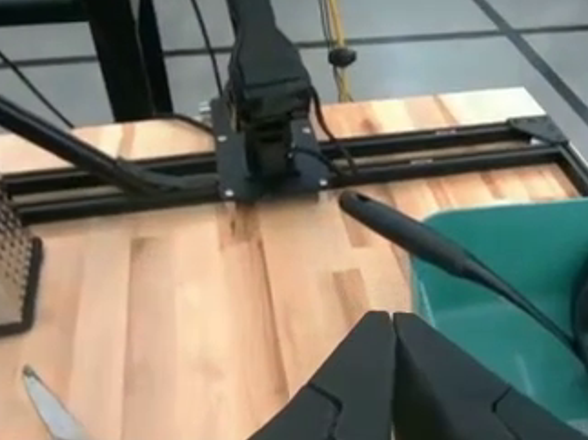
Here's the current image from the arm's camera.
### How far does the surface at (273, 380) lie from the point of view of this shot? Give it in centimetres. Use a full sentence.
The estimated depth of the surface at (273, 380) from the camera is 51.3 cm.

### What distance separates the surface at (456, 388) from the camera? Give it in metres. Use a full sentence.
Measured from the camera, the surface at (456, 388) is 0.073 m away.

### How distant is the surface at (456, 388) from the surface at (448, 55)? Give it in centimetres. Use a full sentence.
Measured in 3D, the distance from the surface at (448, 55) to the surface at (456, 388) is 291.8 cm.

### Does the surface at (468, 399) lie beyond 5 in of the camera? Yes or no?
no

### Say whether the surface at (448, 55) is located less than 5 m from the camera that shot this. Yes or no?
yes

